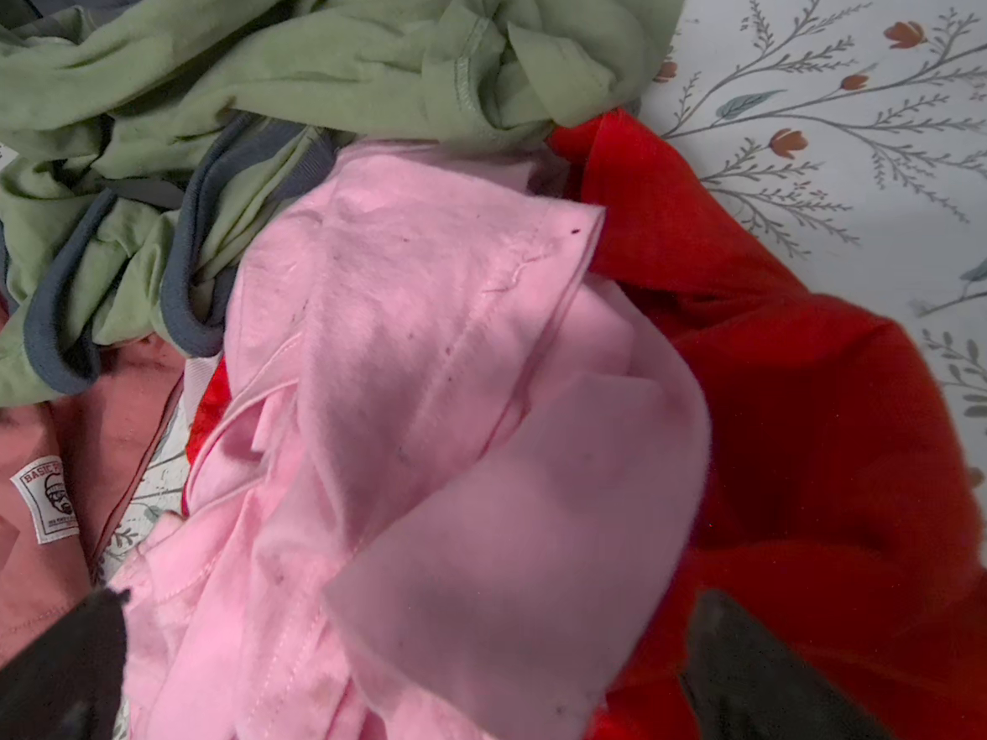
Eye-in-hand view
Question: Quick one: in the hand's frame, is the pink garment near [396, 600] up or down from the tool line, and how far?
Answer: 2.2 centimeters down

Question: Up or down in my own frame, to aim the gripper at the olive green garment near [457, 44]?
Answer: Up

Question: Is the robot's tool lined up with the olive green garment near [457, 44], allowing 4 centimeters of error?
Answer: No

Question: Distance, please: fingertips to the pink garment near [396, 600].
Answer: Roughly 3.0 centimeters

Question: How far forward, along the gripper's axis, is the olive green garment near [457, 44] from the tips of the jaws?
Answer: Roughly 21.4 centimeters

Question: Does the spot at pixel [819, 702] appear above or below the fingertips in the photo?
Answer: Below

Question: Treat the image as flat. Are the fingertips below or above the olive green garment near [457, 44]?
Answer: Below

